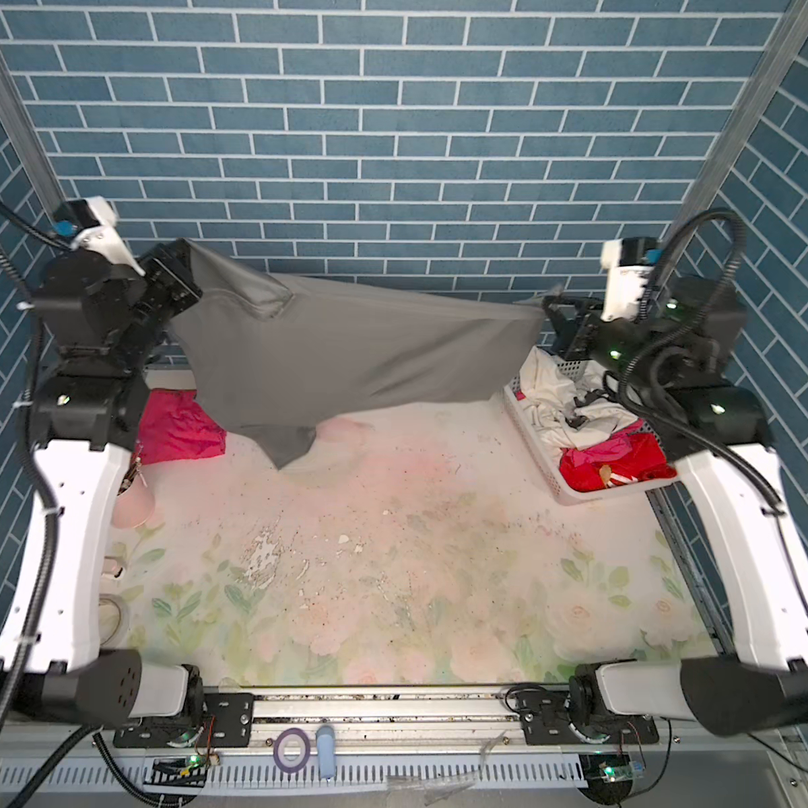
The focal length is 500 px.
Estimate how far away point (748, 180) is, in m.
0.834
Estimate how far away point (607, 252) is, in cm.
56.1
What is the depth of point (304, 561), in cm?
91.9
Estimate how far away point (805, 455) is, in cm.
72.7
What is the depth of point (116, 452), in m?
0.438
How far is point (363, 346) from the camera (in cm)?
77.0
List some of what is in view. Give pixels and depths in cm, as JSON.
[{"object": "magenta garment in basket", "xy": [594, 452], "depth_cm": 101.0}]
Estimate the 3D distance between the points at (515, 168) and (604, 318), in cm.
46.8
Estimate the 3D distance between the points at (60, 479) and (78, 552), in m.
0.062
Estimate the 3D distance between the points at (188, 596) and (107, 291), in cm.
62.9
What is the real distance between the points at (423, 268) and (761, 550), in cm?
78.8
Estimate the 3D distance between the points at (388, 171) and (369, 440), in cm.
53.8
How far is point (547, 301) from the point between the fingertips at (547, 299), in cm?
0.8
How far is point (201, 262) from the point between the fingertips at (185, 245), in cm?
2.8
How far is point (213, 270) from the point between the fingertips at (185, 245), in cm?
4.3
